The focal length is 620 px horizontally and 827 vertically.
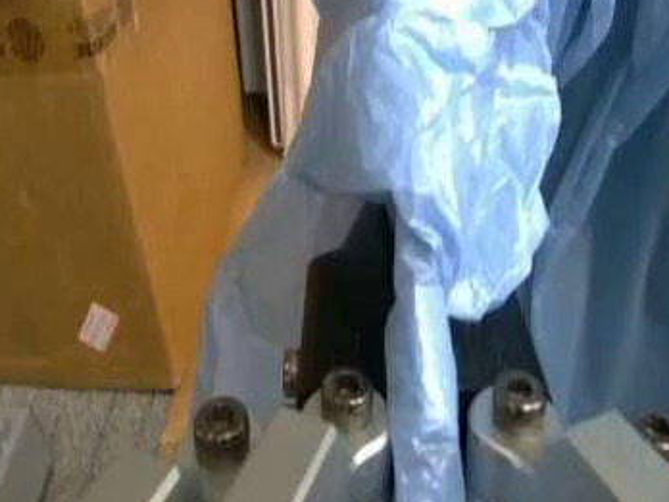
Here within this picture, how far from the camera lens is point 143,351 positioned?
632 millimetres

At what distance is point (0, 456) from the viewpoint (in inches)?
20.93

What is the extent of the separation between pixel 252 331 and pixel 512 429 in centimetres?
7.2

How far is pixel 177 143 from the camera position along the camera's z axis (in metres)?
0.633

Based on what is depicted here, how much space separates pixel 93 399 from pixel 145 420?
6.5 centimetres

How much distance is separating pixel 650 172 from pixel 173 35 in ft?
1.626

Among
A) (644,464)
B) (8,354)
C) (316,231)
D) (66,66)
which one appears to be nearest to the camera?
(644,464)

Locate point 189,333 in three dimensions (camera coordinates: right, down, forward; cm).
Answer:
(-15.5, 6.6, 67.6)

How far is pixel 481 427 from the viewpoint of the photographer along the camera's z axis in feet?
0.301

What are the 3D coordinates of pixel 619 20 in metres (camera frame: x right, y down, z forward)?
(0.084, -0.051, 0.180)

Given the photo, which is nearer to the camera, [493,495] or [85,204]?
[493,495]

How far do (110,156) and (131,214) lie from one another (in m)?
0.047

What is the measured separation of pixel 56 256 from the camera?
0.579m

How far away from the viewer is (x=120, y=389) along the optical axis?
666 millimetres

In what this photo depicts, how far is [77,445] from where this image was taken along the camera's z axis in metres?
0.640

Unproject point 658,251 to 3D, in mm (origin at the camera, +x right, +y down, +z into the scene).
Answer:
(116, 0, 220)

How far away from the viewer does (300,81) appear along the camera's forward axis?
806 millimetres

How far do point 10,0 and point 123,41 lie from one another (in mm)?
87

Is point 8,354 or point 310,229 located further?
point 8,354

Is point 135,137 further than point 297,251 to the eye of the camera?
Yes

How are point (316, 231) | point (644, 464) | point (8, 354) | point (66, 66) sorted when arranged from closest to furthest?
1. point (644, 464)
2. point (316, 231)
3. point (66, 66)
4. point (8, 354)

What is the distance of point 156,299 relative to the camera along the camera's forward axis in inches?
23.68

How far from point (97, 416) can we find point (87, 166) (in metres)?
0.230
